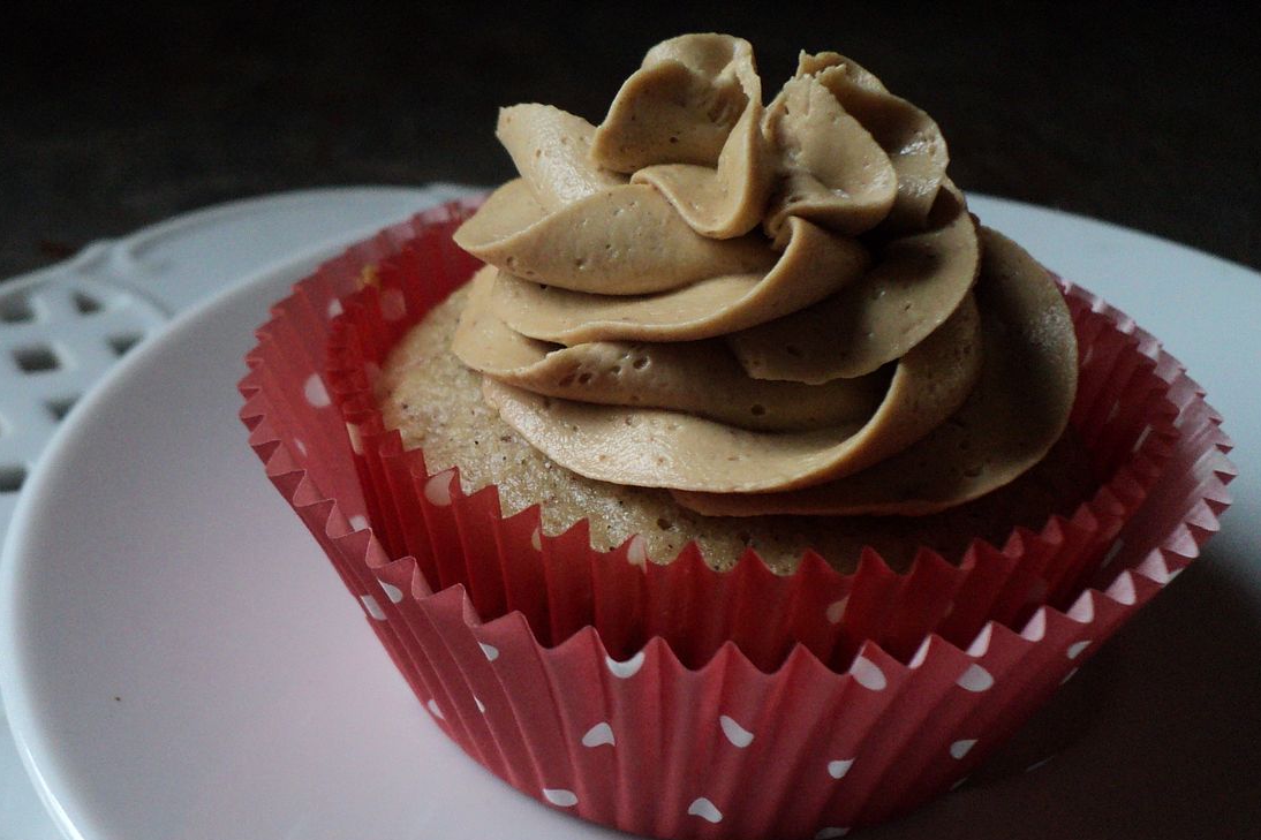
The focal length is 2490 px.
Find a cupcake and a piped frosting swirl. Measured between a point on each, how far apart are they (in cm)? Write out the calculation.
Cupcake: pixel (729, 453), depth ≈ 18.1 cm
Piped frosting swirl: pixel (762, 294), depth ≈ 18.0 cm
Difference across the image ≈ 1.2 cm
Depth difference = 18.1 − 18.0 = 0.1 cm
Total distance = √(difference across the image² + depth difference²) = √(1.2² + 0.1²) = 1.2 cm
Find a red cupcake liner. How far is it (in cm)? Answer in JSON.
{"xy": [708, 697], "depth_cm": 17.8}
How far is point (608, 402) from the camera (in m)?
0.19
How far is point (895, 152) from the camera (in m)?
0.19
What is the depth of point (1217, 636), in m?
0.20
